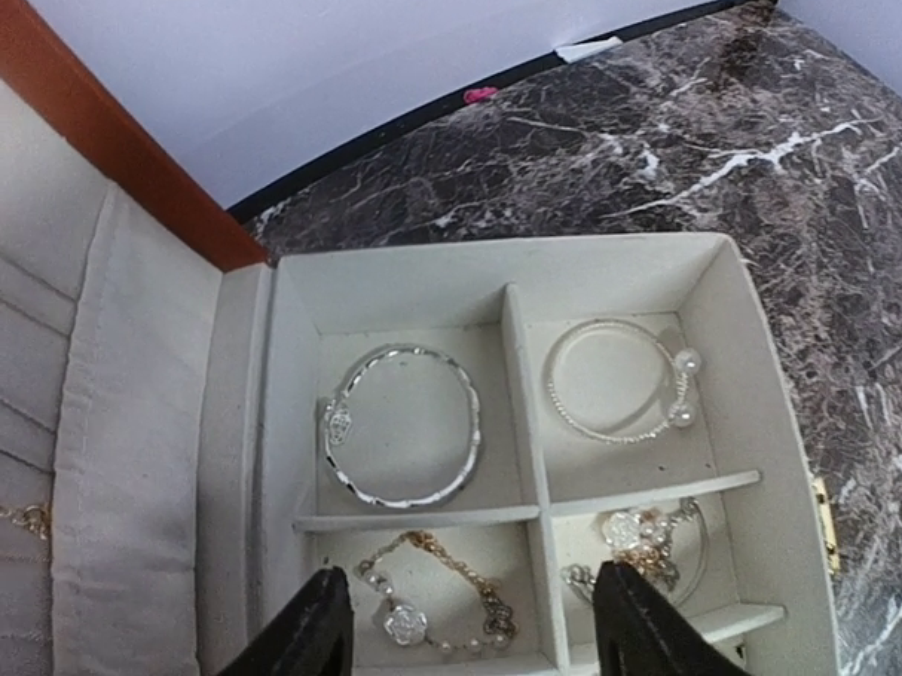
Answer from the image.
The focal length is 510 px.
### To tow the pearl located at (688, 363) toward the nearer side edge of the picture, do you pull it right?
Yes.

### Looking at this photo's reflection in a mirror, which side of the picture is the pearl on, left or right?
Left.

